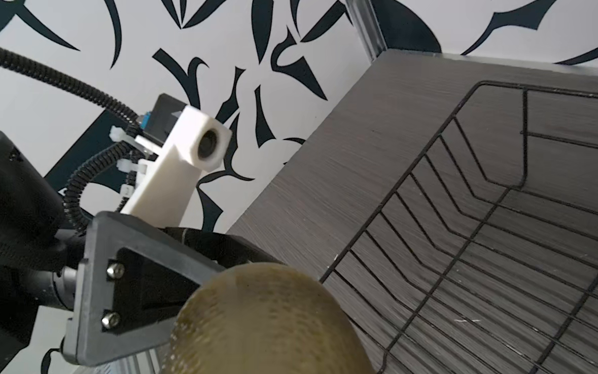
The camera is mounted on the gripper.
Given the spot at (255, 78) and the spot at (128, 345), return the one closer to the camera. The spot at (128, 345)
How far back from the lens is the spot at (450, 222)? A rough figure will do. 45 cm
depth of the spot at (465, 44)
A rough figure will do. 64 cm
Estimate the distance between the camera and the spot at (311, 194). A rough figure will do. 62 cm
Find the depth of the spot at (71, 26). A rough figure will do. 49 cm
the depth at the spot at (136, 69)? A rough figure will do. 56 cm
